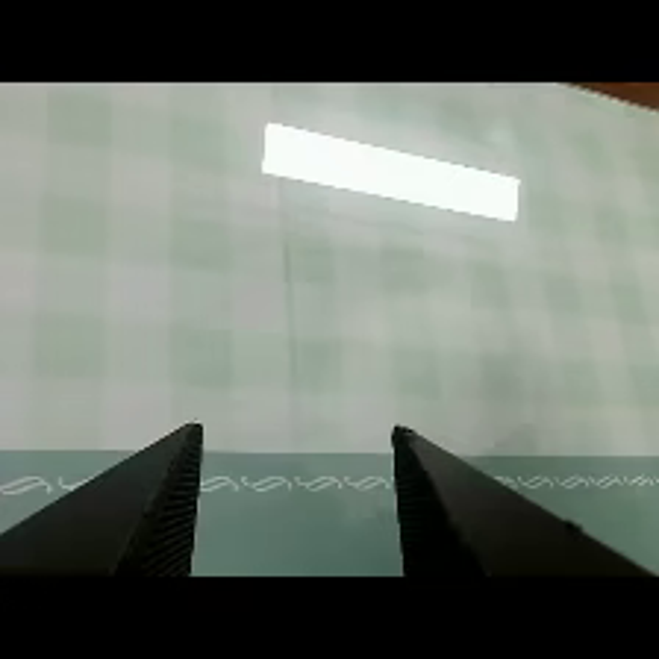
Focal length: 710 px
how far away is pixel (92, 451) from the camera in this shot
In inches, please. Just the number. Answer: 15.2
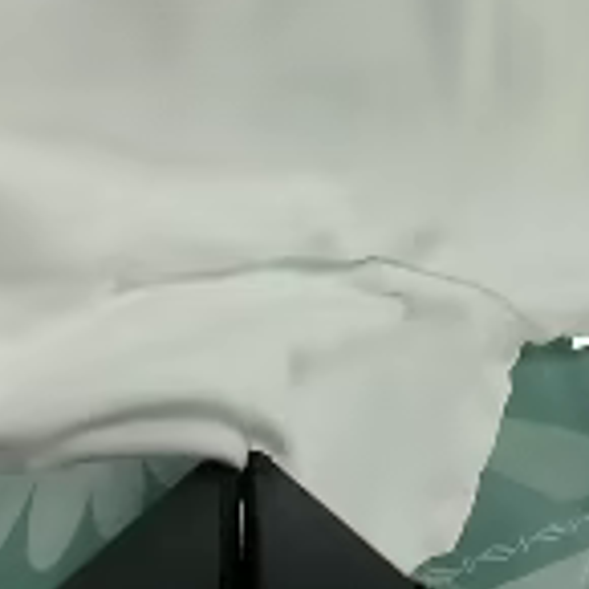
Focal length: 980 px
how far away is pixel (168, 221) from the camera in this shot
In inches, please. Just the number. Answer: 7.9
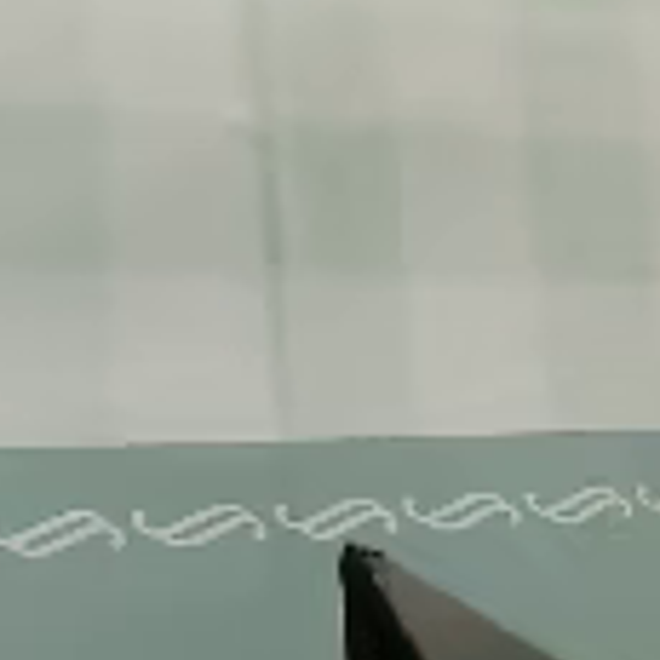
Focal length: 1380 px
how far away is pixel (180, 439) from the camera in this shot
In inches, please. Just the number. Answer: 12.2
